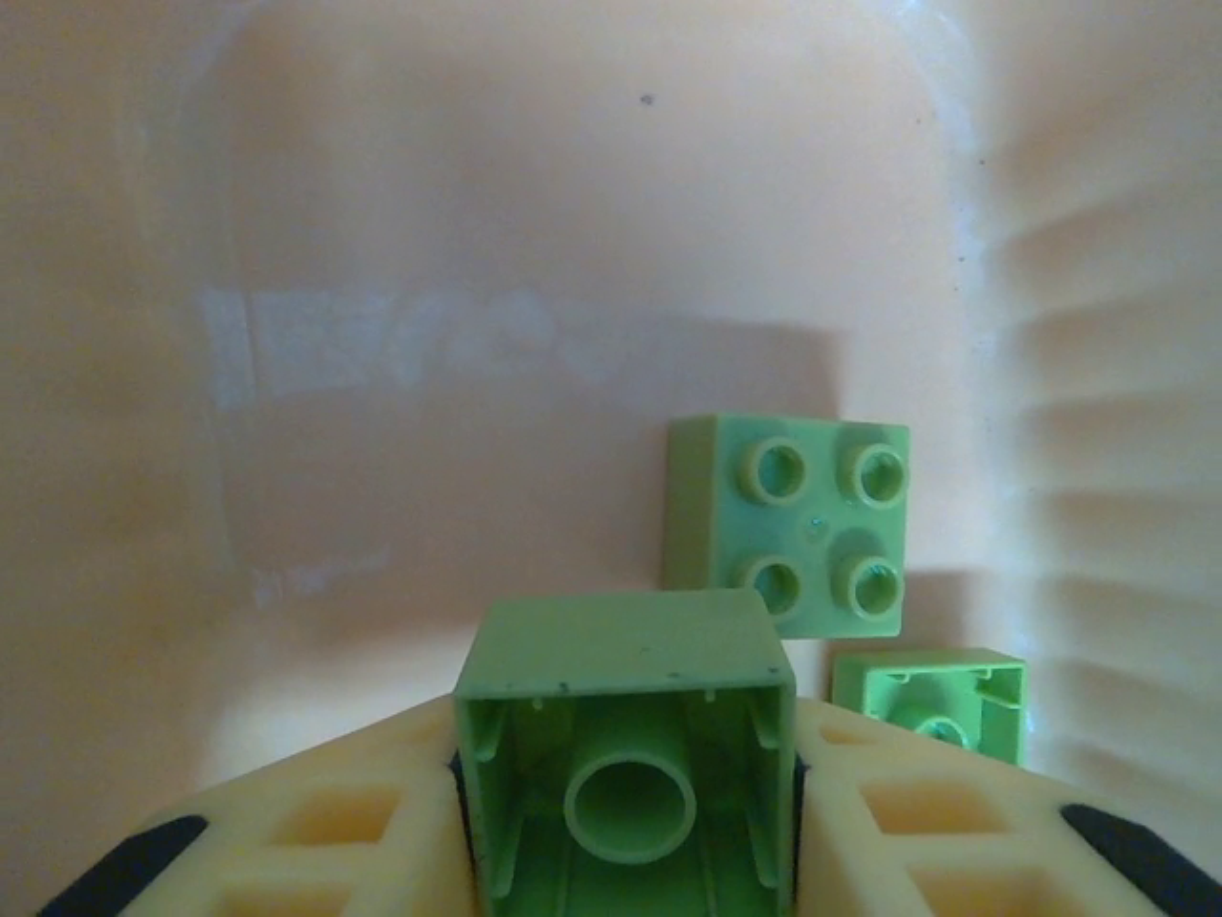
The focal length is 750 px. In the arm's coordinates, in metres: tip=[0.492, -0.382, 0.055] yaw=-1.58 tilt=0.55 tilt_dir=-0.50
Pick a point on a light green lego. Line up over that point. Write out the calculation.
Light green lego: at (627, 744)
Going straight down, the gripper lands at: (631, 732)
Gap right in the image ≈ -0.007 m
Gap up in the image ≈ 0.006 m
Image right, in the arm's axes = (cos(yaw), sin(yaw)) = (cos(-1.58), sin(-1.58)) = (-0.009, -1.000)
Image up, in the arm's axes = (-sin(yaw), cos(yaw)) = (1.000, -0.009)
Move = gap right × image right + gap up × image up = -0.007 × (-0.009, -1.000) + 0.006 × (1.000, -0.009) = (0.006, 0.007) m
Goal = tip + move = (0.492, -0.382) + (0.006, 0.007) = (0.498, -0.375) m
Length of the move = √(0.006² + 0.007²) = 0.009 m
Lined up already (within 0.02 m)? 0.009 < 0.02, so yes
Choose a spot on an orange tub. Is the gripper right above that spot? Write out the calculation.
Orange tub: at (478, 285)
Going straight down, the gripper lands at: (631, 732)
Gap right in the image ≈ -0.017 m
Gap up in the image ≈ 0.062 m
Image right, in the arm's axes = (cos(yaw), sin(yaw)) = (cos(-1.58), sin(-1.58)) = (-0.009, -1.000)
Image up, in the arm's axes = (-sin(yaw), cos(yaw)) = (1.000, -0.009)
Move = gap right × image right + gap up × image up = -0.017 × (-0.009, -1.000) + 0.062 × (1.000, -0.009) = (0.062, 0.016) m
Goal = tip + move = (0.492, -0.382) + (0.062, 0.016) = (0.554, -0.366) m
Length of the move = √(0.062² + 0.016²) = 0.064 m
Lined up (within 0.02 m)? 0.064 ≥ 0.02, so no
